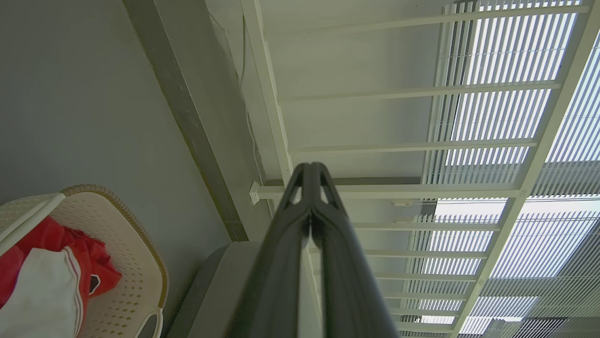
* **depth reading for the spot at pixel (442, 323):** 148 cm
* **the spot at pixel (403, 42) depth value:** 84 cm
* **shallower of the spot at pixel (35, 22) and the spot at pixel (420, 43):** the spot at pixel (35, 22)
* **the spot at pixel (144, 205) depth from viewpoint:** 60 cm
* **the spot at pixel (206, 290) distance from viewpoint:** 67 cm
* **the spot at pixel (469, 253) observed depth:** 113 cm
